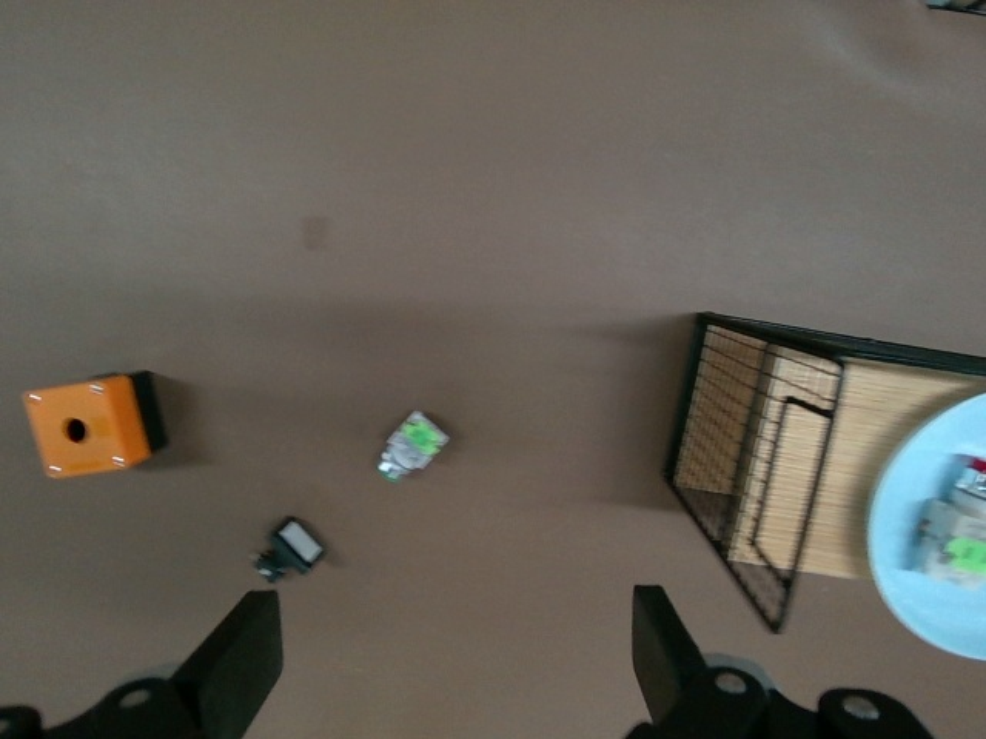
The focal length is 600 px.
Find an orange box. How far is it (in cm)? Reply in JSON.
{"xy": [100, 424], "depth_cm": 50.2}
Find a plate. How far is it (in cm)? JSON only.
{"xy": [943, 611], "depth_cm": 41.8}
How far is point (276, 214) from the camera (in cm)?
52.8
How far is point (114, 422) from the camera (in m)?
0.50
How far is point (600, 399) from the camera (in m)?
0.55
